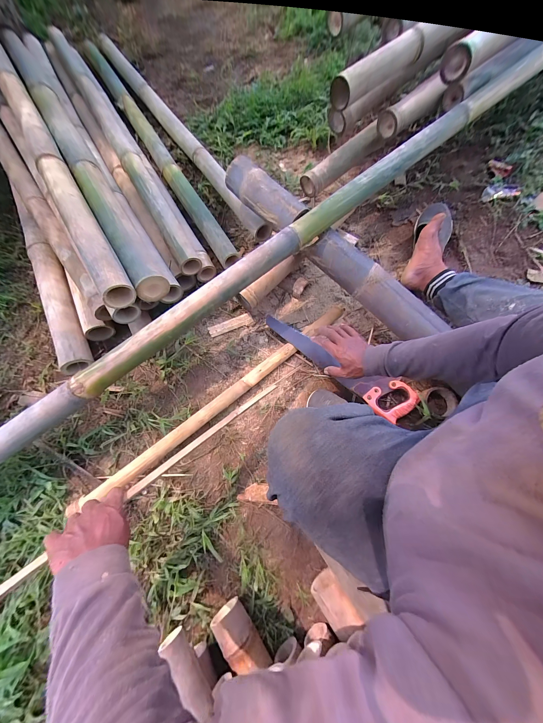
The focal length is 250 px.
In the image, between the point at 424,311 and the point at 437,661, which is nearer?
the point at 437,661

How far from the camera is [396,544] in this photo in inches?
6.37

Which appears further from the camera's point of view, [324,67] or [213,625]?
[324,67]

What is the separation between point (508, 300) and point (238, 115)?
1.217m

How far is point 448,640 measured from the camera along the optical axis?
98mm

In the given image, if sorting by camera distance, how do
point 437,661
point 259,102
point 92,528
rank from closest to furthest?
point 437,661
point 92,528
point 259,102

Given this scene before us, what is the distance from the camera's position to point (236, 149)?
1039 mm

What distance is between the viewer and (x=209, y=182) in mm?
931

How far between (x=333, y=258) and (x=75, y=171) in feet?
2.589

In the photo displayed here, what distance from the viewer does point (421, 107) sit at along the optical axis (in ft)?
2.614

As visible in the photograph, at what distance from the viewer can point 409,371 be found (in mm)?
476

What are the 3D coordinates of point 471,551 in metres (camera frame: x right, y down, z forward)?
(0.100, 0.095, 0.124)

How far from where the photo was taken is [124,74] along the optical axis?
113.0 centimetres

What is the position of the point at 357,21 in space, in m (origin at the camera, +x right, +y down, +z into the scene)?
(0.379, -1.497, 1.090)

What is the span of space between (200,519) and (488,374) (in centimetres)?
63.5

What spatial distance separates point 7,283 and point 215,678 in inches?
46.64

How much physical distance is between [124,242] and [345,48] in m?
1.801

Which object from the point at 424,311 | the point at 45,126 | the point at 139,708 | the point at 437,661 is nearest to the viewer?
the point at 437,661

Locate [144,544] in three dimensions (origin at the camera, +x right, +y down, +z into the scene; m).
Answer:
(-0.294, 0.424, 0.575)

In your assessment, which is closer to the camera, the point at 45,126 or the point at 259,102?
the point at 45,126

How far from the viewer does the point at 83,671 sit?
199 millimetres

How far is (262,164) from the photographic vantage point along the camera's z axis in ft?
3.479

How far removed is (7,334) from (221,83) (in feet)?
4.621
